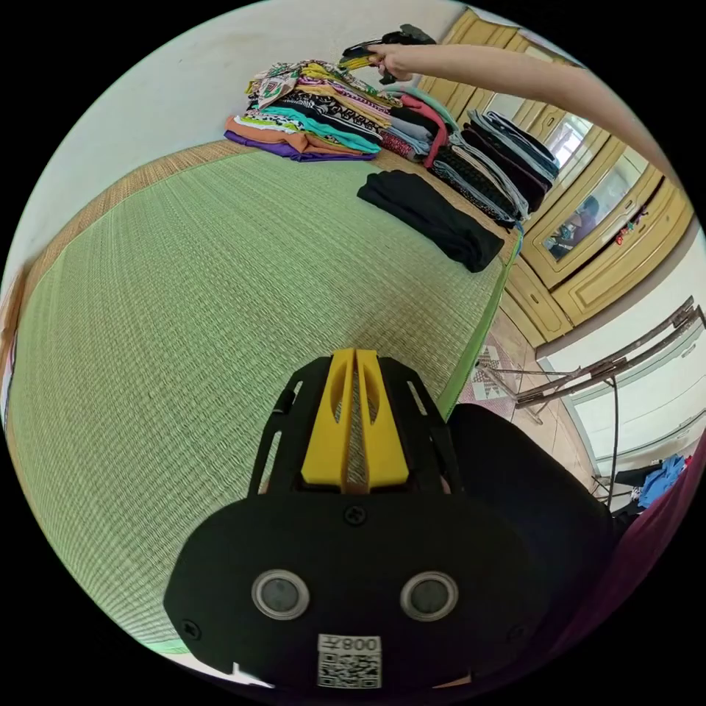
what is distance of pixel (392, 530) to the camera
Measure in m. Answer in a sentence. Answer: Pixel (392, 530) has a depth from the camera of 0.043 metres.
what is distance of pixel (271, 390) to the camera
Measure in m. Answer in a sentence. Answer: Pixel (271, 390) has a depth from the camera of 0.121 metres.
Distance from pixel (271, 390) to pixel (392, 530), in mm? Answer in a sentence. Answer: The distance from pixel (392, 530) to pixel (271, 390) is 103 millimetres.
